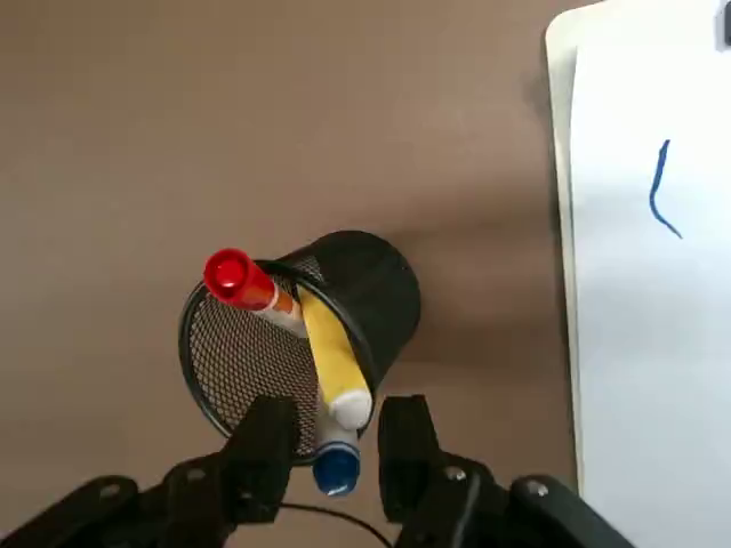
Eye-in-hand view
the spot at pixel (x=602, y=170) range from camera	0.202 m
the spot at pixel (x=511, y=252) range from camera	0.226 m
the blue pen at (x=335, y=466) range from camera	0.138 m
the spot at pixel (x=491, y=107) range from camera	0.212 m
